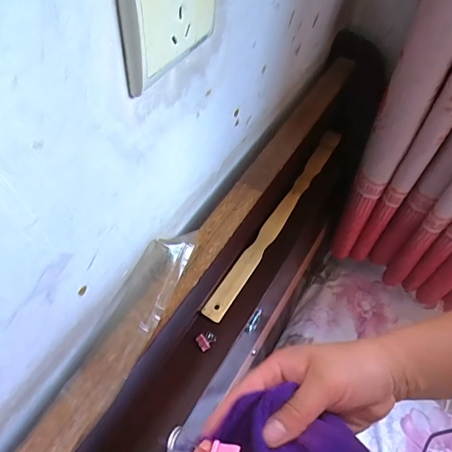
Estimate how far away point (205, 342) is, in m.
0.536
